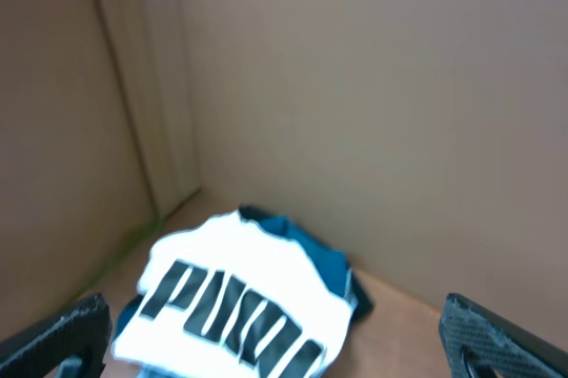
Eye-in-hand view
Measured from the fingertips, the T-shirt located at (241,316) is 12.3 inches away.
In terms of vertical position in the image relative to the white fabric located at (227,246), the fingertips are further down.
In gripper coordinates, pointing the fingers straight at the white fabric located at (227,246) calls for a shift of 2.7 inches to the left and 7.9 inches down.
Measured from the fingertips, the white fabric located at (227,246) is 14.8 inches away.
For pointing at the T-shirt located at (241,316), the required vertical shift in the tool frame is down.
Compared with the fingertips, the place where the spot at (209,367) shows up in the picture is lower.
